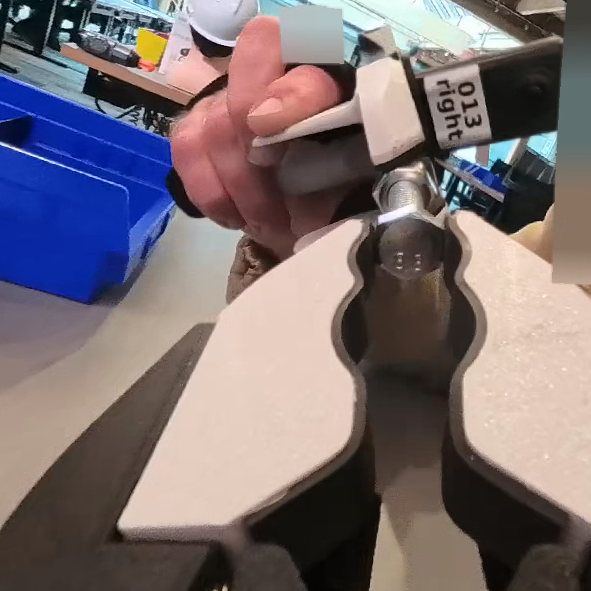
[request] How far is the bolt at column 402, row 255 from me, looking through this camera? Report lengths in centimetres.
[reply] It's 13.0 centimetres away.
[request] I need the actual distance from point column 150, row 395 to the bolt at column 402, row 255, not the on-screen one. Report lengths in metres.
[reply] roughly 0.069 metres
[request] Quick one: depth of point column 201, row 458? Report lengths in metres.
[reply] 0.075 metres from the camera.
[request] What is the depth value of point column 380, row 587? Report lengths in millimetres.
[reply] Estimated at 294 millimetres.
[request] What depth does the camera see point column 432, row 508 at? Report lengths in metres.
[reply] Estimated at 0.362 metres.
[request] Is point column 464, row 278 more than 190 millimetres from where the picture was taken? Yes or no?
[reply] No
